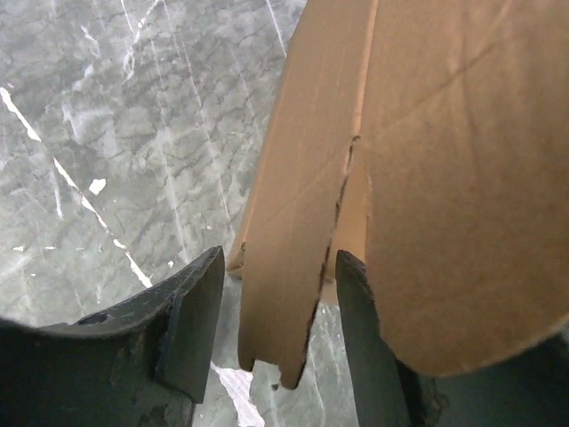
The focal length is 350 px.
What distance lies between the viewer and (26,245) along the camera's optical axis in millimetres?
155

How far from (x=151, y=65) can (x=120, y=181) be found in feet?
0.25

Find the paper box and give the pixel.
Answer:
(444, 179)

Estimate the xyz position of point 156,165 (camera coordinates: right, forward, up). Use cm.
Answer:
(-7.0, 19.1, 2.8)

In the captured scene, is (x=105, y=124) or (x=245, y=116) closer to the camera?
(x=105, y=124)

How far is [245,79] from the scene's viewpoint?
233 mm

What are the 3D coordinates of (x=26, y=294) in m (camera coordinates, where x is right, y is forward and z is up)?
(-0.112, 0.150, -0.035)

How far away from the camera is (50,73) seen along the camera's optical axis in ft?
0.58

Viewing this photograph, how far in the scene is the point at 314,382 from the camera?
199mm

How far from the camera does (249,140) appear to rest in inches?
8.71

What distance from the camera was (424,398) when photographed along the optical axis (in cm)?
6.3

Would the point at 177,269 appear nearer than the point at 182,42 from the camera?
Yes

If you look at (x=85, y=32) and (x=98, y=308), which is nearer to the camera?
(x=98, y=308)

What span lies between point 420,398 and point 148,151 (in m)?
0.17

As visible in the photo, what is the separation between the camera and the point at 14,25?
177mm

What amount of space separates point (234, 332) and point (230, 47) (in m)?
0.18

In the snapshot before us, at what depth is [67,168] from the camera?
0.560 feet

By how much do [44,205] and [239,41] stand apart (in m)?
0.16
